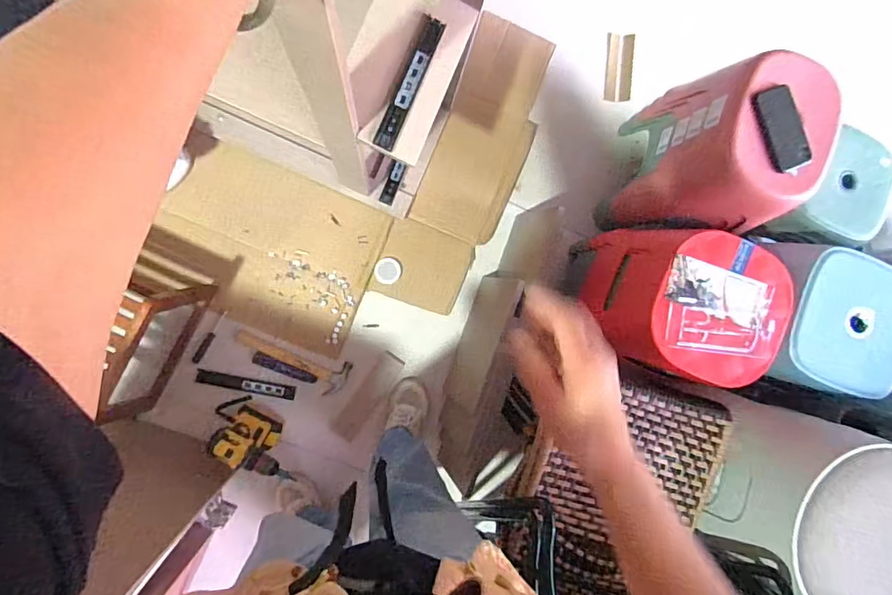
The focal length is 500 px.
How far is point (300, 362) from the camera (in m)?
1.226
